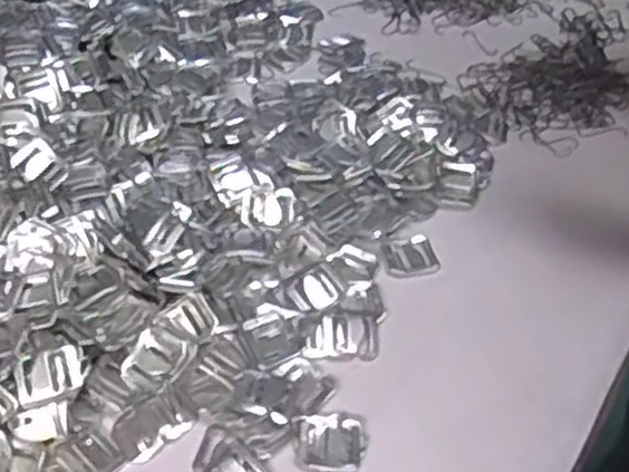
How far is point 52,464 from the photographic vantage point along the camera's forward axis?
458 millimetres

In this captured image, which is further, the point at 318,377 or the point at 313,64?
the point at 313,64

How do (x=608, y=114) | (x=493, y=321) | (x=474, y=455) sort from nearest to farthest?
(x=474, y=455), (x=493, y=321), (x=608, y=114)

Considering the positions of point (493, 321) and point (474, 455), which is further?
point (493, 321)

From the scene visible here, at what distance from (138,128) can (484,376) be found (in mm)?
290

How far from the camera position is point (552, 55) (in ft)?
2.347

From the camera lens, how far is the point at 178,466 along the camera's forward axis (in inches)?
18.48

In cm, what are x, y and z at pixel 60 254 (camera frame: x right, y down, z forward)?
(-14.8, 1.1, 49.5)

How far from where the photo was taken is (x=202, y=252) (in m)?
0.544

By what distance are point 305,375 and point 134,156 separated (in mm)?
207

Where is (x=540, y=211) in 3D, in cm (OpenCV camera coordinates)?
(16.0, -1.8, 61.5)

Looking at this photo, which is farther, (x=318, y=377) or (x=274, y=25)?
(x=274, y=25)

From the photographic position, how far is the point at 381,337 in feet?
1.742

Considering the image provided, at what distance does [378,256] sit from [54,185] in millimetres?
216

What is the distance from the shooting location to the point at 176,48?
2.234ft

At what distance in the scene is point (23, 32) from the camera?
0.623 m

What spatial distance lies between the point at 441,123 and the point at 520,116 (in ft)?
0.244

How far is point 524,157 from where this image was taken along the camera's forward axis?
63.9 centimetres

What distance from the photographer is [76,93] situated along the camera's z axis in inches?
23.62

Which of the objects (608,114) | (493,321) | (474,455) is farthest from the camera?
(608,114)

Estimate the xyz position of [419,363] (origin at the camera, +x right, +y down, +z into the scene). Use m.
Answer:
(0.064, 0.077, 0.529)

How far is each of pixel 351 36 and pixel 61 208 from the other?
304 mm

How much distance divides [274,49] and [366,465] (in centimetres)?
36.8
